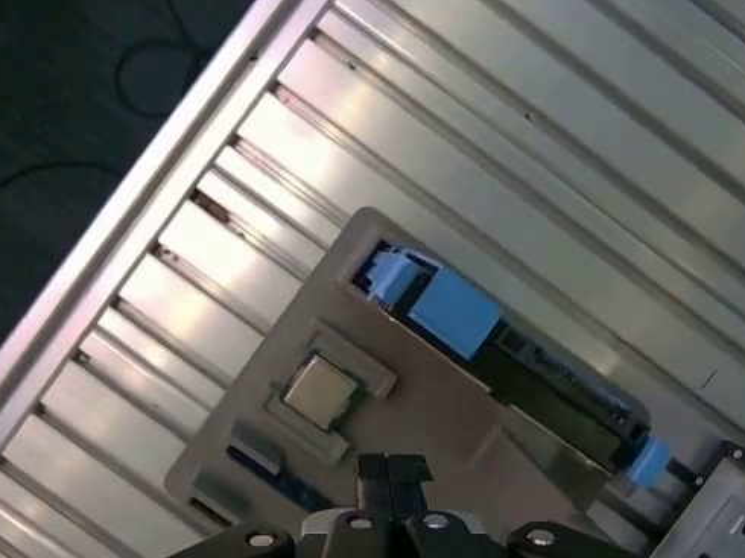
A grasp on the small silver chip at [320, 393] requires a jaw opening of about 3 cm.
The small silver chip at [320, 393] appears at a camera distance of 34 cm.
